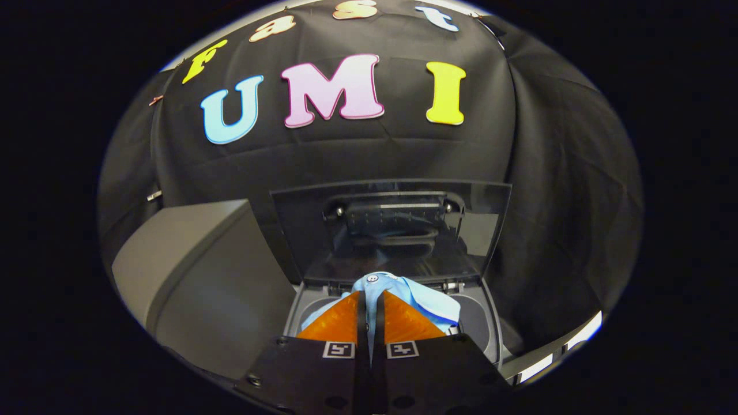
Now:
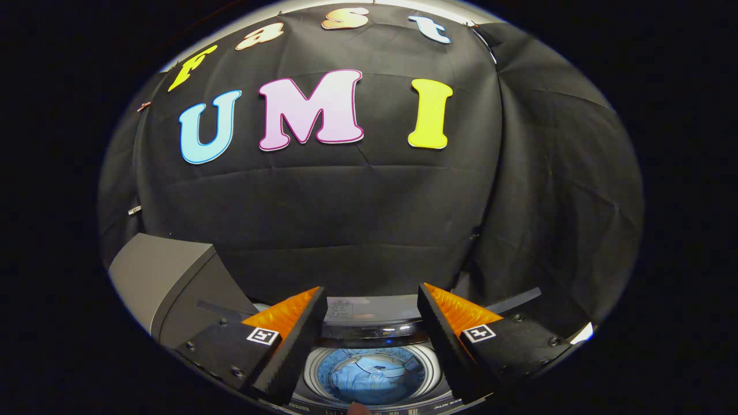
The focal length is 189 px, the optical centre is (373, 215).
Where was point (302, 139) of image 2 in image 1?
[326, 116]
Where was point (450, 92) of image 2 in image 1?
[463, 74]
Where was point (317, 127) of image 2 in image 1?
[340, 104]
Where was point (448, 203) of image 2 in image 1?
[467, 176]
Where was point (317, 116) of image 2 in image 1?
[340, 95]
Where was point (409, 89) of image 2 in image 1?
[424, 70]
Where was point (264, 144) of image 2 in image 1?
[289, 121]
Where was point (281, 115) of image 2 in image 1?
[305, 95]
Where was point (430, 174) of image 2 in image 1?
[449, 147]
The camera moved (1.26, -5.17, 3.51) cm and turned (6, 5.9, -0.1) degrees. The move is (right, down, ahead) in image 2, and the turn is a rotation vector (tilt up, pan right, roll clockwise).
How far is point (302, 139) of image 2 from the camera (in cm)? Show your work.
In image 1: (326, 116)
Lens distortion: too large to triangulate
Depth by eye ~ 53.9 cm
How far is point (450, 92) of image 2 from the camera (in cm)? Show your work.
In image 1: (463, 74)
Lens distortion: too large to triangulate
Depth by eye ~ 50.1 cm
